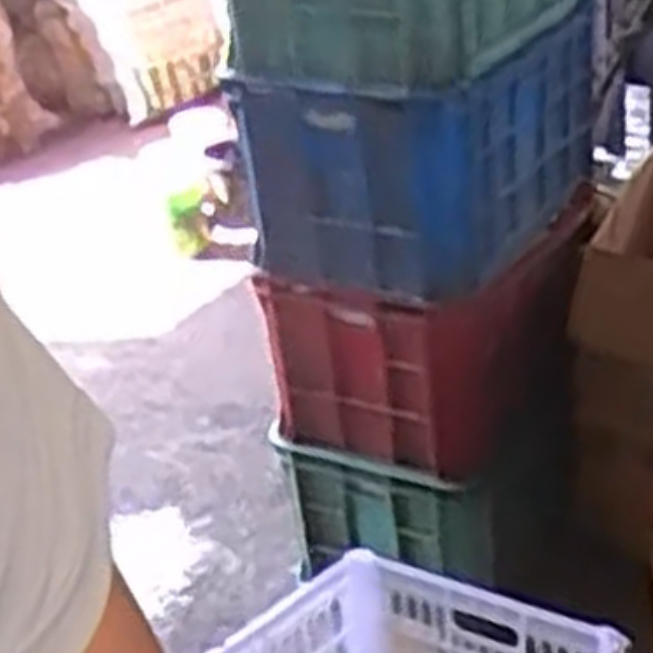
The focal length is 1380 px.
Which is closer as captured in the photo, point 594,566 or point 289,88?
point 289,88

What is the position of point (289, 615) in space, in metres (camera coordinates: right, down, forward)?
(-0.033, 0.258, 1.230)

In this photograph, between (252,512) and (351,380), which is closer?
(351,380)

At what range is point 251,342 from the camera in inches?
105.22

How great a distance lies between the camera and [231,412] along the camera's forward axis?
2.37 meters

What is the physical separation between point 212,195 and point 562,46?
127.8 centimetres

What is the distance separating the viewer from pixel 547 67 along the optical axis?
5.898 feet

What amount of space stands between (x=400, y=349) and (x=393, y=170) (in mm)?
253

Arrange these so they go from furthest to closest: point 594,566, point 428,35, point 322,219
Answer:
point 594,566, point 322,219, point 428,35

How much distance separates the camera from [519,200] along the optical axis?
1769mm

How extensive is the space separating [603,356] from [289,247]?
458 millimetres

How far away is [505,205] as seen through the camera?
5.658ft

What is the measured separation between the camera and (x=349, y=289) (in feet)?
5.67

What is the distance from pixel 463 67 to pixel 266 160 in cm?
28.1

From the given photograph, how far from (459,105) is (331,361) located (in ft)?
1.27

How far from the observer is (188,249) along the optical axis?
2931mm

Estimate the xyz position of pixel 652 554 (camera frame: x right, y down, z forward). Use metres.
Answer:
(0.434, 0.303, 1.805)

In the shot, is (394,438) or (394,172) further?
(394,438)

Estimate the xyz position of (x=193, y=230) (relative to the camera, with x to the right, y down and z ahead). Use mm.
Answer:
(-282, -204, 2976)

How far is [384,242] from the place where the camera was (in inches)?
66.15

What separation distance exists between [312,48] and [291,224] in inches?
10.29

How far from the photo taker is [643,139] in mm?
2652

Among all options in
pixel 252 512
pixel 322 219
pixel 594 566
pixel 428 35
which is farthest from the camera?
pixel 252 512
